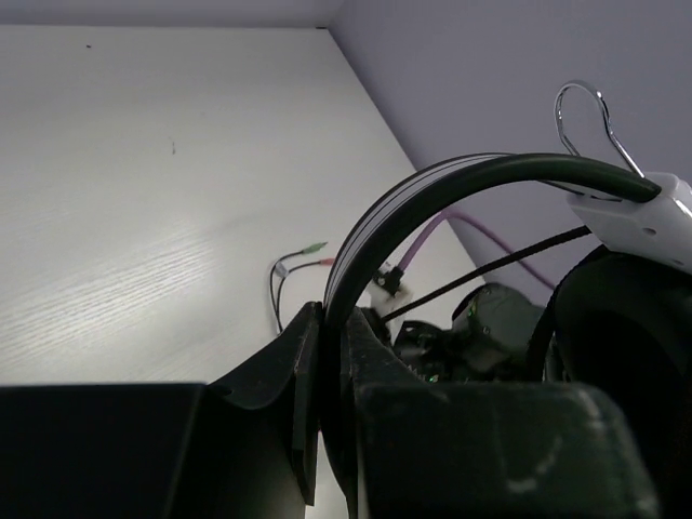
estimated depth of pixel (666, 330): 13.6 cm
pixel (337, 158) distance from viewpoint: 72.8 cm
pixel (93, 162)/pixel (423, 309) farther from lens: pixel (423, 309)
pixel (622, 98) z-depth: 61.7 cm
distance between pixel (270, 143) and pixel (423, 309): 36.0 cm
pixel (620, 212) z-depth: 13.8 cm
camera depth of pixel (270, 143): 64.6 cm
